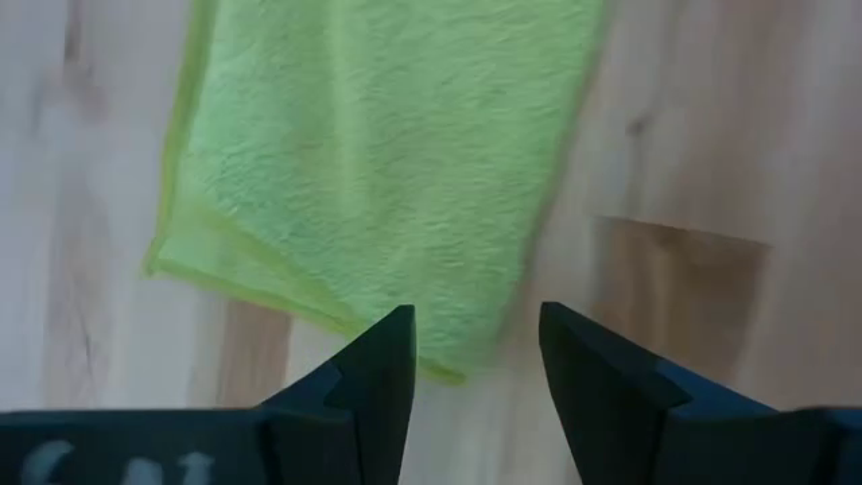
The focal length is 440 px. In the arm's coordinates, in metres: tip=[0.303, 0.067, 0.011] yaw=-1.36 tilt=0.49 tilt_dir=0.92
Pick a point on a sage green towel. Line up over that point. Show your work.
Sage green towel: pixel (375, 112)
Where the gripper would land: (492, 313)
Offset right in the picture ≈ -0.036 m
Offset up in the picture ≈ 0.062 m
Picture right, in the arm's axes = (cos(yaw), sin(yaw)) = (cos(-1.36), sin(-1.36)) = (0.209, -0.978)
Picture up, in the arm's axes = (-sin(yaw), cos(yaw)) = (0.978, 0.209)
Move = offset right × picture right + offset up × picture up = -0.036 × (0.209, -0.978) + 0.062 × (0.978, 0.209) = (0.053, 0.048) m
New position = tip + move = (0.303, 0.067) + (0.053, 0.048) = (0.356, 0.115) m
Distance to move = √(0.053² + 0.048²) = 0.072 m
Already lined up (within 0.02 m)? 0.072 ≥ 0.02, so no
